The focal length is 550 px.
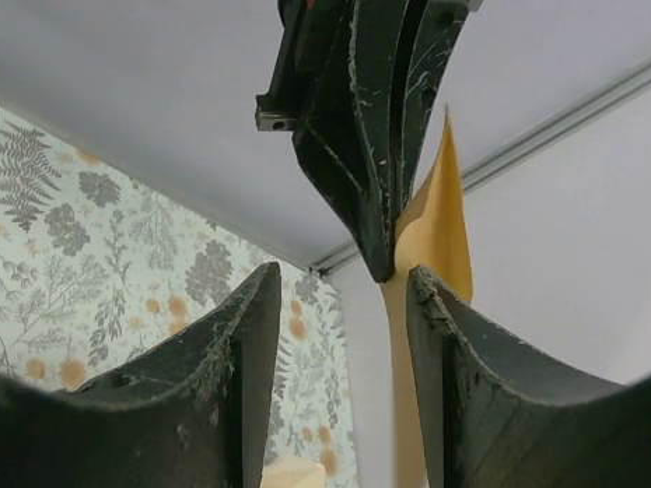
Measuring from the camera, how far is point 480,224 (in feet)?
2.974

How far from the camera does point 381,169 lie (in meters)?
0.232

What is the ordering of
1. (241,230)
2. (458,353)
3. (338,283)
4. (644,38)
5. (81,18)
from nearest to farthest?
(458,353) → (81,18) → (644,38) → (241,230) → (338,283)

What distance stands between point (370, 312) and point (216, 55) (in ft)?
1.729

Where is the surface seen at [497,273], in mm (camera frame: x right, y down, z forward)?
(269, 46, 850)

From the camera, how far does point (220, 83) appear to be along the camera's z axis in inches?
30.01

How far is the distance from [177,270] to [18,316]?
23.3cm

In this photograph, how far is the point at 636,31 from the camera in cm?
76.0

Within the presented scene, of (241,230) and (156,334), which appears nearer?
(156,334)

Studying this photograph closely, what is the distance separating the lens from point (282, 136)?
0.852 meters

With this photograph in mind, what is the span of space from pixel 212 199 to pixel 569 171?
57.7cm

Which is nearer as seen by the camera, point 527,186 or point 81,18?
point 81,18

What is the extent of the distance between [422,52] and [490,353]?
0.165 m

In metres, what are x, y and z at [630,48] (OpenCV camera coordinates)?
(0.458, -0.293, 0.782)

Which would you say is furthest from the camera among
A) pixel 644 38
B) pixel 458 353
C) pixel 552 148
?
pixel 552 148

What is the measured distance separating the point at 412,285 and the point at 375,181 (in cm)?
10.8

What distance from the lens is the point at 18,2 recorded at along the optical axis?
2.127 feet

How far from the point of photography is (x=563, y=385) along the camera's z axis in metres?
0.071

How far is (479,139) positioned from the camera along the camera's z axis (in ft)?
2.937

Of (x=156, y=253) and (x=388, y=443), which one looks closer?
(x=156, y=253)

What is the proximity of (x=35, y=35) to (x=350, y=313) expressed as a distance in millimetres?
674

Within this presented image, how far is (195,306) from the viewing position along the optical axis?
79.5cm

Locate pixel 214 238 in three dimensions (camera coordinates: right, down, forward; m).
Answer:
(-0.177, -0.010, 0.891)
